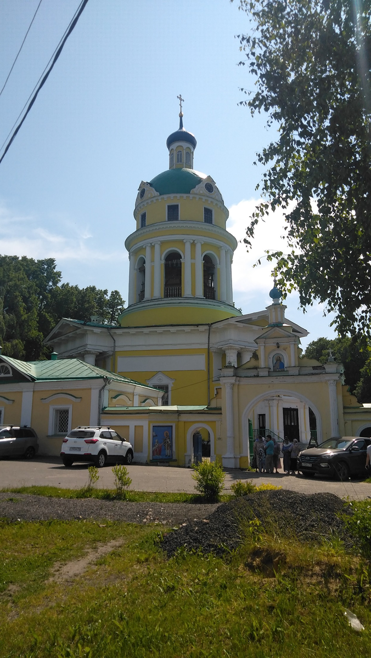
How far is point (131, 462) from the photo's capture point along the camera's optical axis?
69.3ft

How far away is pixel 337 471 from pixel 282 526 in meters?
10.2

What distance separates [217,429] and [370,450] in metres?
8.81

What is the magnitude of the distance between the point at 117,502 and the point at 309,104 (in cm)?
849

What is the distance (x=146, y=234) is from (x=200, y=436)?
18.1m

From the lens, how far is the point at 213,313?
1325 inches

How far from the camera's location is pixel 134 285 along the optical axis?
36.6 meters

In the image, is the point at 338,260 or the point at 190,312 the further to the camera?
the point at 190,312

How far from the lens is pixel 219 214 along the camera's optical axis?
36.9 m

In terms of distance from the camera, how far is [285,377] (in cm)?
2019

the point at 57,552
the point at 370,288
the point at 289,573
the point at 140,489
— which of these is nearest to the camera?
the point at 289,573

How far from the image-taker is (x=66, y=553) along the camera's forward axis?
6668 millimetres

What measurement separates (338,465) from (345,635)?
42.8 ft

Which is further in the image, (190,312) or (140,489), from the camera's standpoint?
(190,312)

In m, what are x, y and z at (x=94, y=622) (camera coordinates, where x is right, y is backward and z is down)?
(-0.84, -4.48, 2.70)

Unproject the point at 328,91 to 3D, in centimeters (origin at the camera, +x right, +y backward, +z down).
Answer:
(229, -782, -381)

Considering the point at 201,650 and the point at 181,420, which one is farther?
the point at 181,420

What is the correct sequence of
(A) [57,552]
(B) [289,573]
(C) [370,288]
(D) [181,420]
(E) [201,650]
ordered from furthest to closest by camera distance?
(D) [181,420] > (C) [370,288] > (A) [57,552] > (B) [289,573] > (E) [201,650]

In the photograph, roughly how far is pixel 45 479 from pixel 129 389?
38.4 feet

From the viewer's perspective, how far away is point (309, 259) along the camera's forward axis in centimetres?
841

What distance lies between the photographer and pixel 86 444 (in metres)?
17.9

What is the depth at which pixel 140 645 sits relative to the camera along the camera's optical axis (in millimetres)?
4004

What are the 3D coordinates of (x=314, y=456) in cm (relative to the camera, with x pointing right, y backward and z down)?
(442, -1667, 437)
